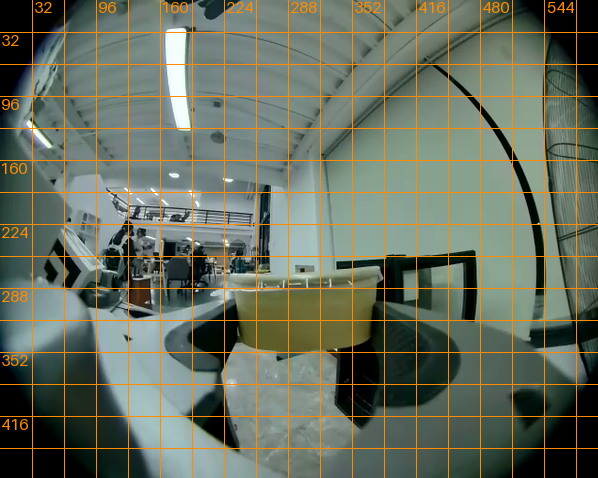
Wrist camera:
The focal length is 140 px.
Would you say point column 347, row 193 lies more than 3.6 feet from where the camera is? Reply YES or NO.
YES

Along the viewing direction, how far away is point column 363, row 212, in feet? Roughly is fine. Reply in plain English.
Maybe 4 feet.

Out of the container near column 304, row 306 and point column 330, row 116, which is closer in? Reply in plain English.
Pretty sure it's the container near column 304, row 306.

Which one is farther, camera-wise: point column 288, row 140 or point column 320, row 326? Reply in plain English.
Point column 288, row 140 is the more distant one.

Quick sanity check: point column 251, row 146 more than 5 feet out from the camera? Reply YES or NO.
YES

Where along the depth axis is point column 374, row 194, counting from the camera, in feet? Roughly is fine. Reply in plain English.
4 feet.

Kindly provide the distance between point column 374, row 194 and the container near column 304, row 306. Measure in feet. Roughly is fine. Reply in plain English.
I'd say 4 feet.

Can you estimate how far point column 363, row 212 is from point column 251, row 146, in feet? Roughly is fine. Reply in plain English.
Somewhere around 7 feet.

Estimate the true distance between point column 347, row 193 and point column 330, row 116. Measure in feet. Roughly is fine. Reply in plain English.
Roughly 3 feet.

